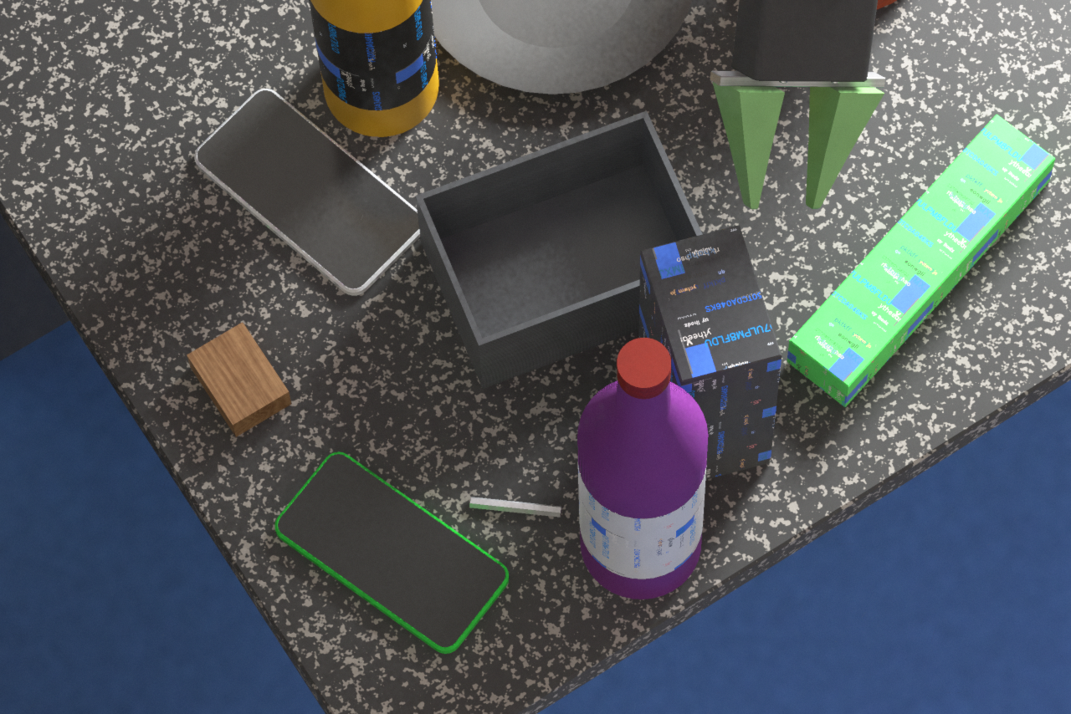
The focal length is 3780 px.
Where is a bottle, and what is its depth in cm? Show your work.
Position in the image: (642, 477)
Opposite edges: (578, 468), (705, 468)
Size in pixels = 705 - 578 = 127 px
True size ≈ 7.4 cm
Distance from the camera = focal length · true size / size in pixels = 3780 · 7.4 / 127 = 220.3 cm
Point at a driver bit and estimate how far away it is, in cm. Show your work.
Position in the image: (515, 507)
Opposite edges: (469, 502), (561, 511)
Size in pixels = √((561 - 469)² + (511 - 502)²) = 92 px
True size ≈ 5.8 cm
Distance from the camera = focal length · true size / size in pixels = 3780 · 5.8 / 92 = 238.3 cm
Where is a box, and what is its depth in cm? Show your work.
Position in the image: (919, 260)
Opposite edges: (812, 379), (1029, 139)
Size in pixels = √((1029 - 812)² + (379 - 139)²) = 324 px
True size ≈ 21.3 cm
Distance from the camera = focal length · true size / size in pixels = 3780 · 21.3 / 324 = 248.5 cm
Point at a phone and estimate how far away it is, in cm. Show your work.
Position in the image: (392, 552)
Opposite edges: (302, 487), (482, 616)
Size in pixels = √((482 - 302)² + (616 - 487)²) = 221 px
True size ≈ 14.2 cm
Distance from the camera = focal length · true size / size in pixels = 3780 · 14.2 / 221 = 242.9 cm
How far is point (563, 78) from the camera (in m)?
2.47
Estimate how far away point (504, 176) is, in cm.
239.6
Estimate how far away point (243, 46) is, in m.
2.50
